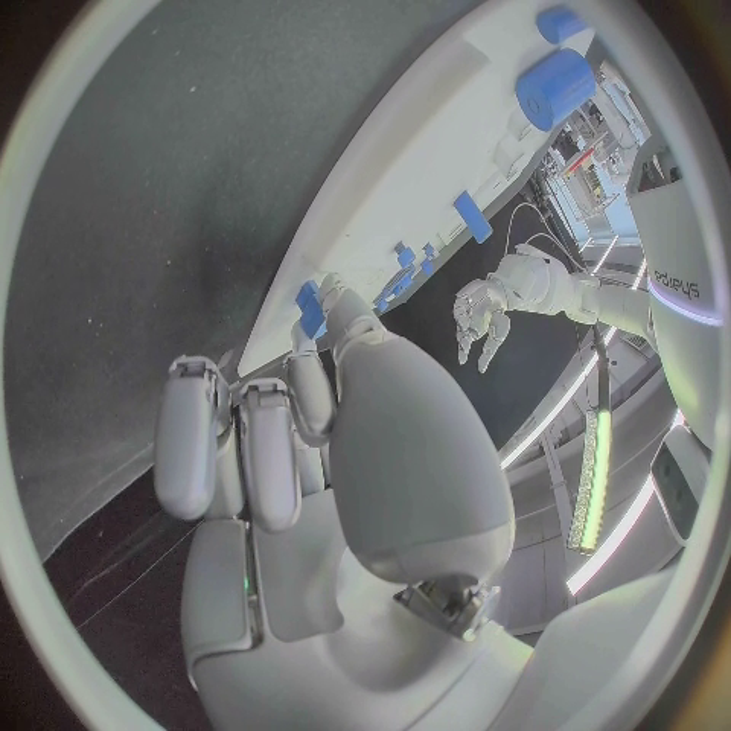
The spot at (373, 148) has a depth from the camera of 6 cm.
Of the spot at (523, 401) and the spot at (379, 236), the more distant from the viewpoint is the spot at (523, 401).
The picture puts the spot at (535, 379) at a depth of 111 cm.
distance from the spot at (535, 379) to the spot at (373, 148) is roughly 160 cm
